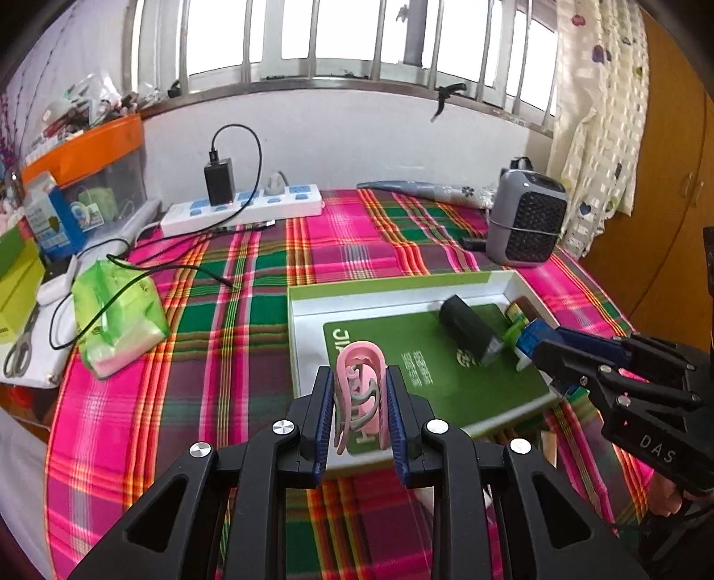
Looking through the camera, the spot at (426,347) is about 226 millimetres away.
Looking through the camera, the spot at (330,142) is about 526 millimetres away.
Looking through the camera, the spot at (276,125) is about 472 millimetres away.
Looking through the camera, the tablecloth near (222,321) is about 232 millimetres away.
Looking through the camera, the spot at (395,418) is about 85 millimetres away.
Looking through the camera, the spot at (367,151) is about 557 millimetres away.
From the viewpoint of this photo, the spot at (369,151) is 557 millimetres away.
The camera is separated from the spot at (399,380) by 104 millimetres.
